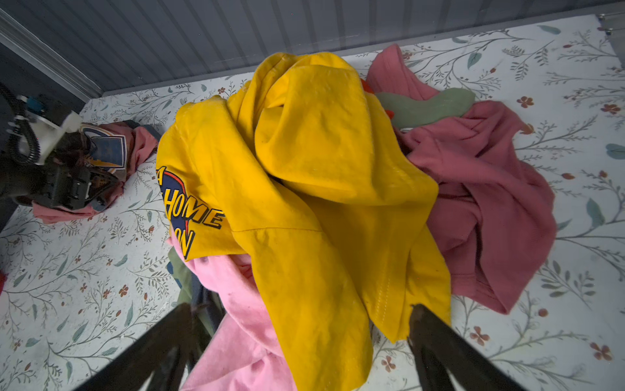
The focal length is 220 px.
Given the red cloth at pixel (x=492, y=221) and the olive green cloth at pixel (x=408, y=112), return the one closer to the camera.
the red cloth
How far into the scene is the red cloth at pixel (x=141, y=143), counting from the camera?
45.0 cm
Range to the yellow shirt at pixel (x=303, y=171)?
17.7 cm
